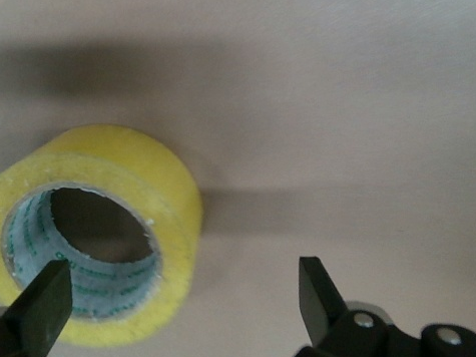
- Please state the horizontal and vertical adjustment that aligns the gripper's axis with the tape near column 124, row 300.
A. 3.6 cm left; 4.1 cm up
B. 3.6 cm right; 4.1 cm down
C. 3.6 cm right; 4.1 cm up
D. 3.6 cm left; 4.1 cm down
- D
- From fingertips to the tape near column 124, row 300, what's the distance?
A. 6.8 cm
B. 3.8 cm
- A
